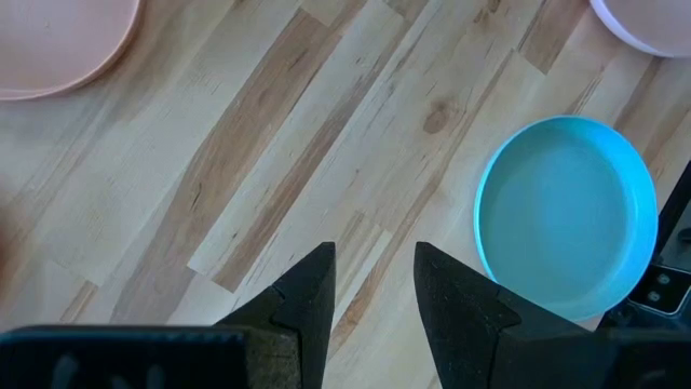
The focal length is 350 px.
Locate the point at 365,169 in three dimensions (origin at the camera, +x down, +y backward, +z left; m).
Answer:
(-0.025, -0.305, -0.015)

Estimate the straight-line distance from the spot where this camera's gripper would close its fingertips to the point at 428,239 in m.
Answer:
0.22

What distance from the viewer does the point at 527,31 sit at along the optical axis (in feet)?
1.08

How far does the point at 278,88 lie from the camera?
29.3 cm

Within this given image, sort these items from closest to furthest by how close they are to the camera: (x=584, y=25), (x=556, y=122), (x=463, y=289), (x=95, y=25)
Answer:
(x=463, y=289) < (x=95, y=25) < (x=556, y=122) < (x=584, y=25)

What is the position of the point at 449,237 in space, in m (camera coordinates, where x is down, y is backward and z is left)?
(0.036, -0.319, -0.093)

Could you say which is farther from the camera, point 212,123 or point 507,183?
point 507,183

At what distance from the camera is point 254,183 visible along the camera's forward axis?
29.0 centimetres

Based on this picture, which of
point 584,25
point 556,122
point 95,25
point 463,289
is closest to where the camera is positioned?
point 463,289

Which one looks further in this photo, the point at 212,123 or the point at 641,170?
the point at 641,170

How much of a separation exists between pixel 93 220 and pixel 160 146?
0.08 m

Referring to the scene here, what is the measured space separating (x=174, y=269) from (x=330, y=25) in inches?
9.52

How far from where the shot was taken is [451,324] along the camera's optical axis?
77 mm

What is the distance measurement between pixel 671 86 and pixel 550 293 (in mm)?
250

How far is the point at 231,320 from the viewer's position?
62mm

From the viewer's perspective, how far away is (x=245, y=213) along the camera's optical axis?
0.29 m

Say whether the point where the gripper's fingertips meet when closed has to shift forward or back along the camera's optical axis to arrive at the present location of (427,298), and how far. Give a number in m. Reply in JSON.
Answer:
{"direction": "back", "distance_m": 0.017}

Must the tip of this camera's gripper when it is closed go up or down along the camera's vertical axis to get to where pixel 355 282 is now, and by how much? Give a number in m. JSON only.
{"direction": "down", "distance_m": 0.055}

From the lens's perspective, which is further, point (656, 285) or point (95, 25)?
point (656, 285)

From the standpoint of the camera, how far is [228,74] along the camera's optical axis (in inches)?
11.25

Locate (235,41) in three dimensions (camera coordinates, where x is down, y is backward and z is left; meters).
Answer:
(-0.128, -0.286, 0.092)

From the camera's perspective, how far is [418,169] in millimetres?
313

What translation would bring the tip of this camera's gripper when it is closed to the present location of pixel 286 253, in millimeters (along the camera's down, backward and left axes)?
(28, -185, 61)

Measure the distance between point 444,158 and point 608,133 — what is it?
160mm

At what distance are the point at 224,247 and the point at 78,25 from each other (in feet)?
0.67

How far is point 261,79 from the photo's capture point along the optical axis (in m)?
0.29

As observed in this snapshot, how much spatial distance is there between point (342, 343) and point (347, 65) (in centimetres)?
24.1
